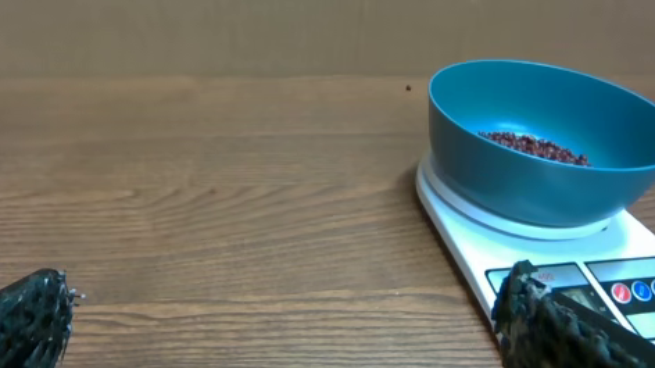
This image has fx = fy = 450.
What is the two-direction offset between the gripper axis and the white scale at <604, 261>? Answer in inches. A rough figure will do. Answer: right: 8, down: 5
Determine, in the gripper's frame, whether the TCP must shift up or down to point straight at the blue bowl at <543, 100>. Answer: down
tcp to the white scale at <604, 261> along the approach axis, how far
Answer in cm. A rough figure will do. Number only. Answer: 17
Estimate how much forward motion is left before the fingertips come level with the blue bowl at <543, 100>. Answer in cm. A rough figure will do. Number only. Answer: 30
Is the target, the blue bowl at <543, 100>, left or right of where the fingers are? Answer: right
